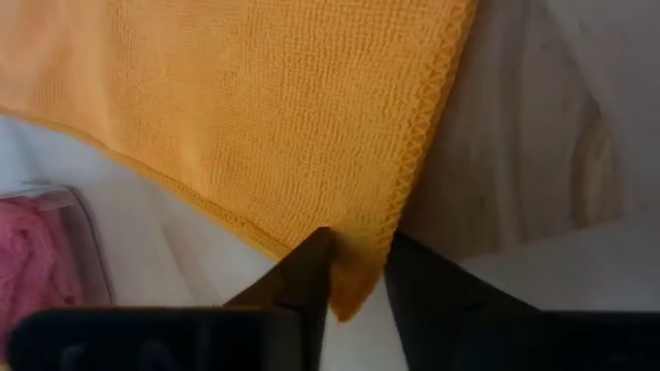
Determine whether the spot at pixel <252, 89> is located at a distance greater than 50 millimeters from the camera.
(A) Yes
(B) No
A
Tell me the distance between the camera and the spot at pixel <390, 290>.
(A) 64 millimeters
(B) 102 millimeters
B
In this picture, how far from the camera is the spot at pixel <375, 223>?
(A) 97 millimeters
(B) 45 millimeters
A
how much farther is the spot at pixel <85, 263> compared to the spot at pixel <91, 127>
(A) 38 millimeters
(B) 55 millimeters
B
